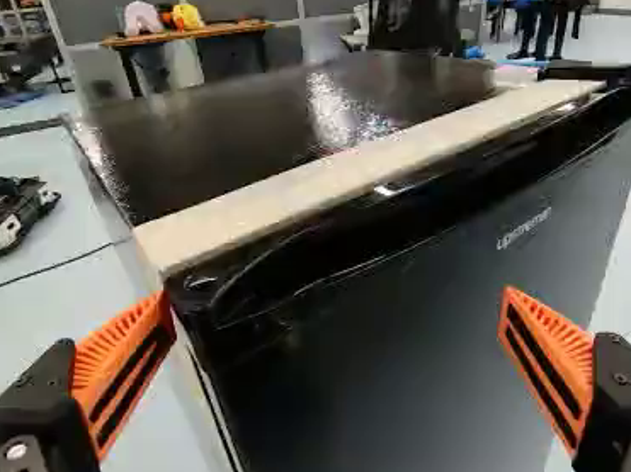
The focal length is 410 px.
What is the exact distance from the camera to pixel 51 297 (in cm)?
149.6

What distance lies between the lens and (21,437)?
11.0 centimetres

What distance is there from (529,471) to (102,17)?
3147 mm

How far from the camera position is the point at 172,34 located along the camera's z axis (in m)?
2.27

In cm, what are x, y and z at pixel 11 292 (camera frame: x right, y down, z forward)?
(-111.0, 20.5, 155.0)

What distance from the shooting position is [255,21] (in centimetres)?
269.9

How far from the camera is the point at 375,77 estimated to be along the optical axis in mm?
459

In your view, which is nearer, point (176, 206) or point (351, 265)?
point (351, 265)

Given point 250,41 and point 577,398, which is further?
point 250,41

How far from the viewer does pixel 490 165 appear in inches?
9.96

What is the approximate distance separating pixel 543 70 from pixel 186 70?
2932mm

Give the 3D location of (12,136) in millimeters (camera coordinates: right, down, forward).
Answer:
(-2451, -813, 3357)

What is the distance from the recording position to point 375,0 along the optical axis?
7.581 ft

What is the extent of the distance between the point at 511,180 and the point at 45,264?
188.5 cm

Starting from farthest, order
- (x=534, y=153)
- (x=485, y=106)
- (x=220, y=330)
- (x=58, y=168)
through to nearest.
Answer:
(x=58, y=168) → (x=485, y=106) → (x=534, y=153) → (x=220, y=330)

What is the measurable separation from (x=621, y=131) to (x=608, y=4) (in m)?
8.07

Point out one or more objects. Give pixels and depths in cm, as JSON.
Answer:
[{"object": "door", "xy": [405, 382], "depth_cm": 27.0}, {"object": "pale strip", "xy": [354, 170], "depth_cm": 24.8}]

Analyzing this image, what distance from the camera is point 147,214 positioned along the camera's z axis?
8.84 inches
